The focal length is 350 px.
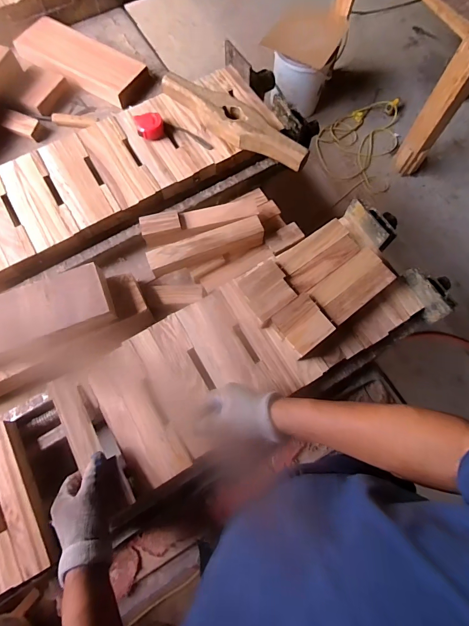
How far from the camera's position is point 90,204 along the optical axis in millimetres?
758

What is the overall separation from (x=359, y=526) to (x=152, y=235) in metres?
0.62

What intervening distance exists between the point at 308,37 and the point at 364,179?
2.332ft

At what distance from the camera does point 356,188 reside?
176.0 cm

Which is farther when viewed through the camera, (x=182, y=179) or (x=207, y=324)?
(x=182, y=179)

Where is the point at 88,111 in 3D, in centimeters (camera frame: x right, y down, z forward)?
(-40.8, -56.1, 94.9)

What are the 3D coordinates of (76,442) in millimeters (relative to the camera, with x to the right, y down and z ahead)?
(-263, 214, 578)

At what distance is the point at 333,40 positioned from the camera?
1599mm

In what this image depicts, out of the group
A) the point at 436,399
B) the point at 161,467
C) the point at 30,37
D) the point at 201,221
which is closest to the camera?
the point at 161,467

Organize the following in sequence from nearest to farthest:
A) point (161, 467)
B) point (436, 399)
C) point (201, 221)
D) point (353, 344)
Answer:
point (161, 467), point (353, 344), point (201, 221), point (436, 399)

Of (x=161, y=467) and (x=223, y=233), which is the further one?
(x=223, y=233)

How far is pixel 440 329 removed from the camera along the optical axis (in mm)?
1572

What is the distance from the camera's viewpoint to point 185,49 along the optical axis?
1920 millimetres

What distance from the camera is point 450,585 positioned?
206 millimetres

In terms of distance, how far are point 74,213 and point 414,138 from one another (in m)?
1.57

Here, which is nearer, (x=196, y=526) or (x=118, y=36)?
(x=196, y=526)

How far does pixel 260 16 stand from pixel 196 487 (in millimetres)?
2646

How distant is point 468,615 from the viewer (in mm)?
189

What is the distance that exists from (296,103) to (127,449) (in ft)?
5.83

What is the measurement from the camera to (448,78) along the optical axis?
1.34 m

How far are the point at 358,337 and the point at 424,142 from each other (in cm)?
137.8

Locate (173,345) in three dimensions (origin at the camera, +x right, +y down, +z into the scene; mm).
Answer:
(-117, 61, 669)

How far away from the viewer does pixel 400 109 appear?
1904 millimetres
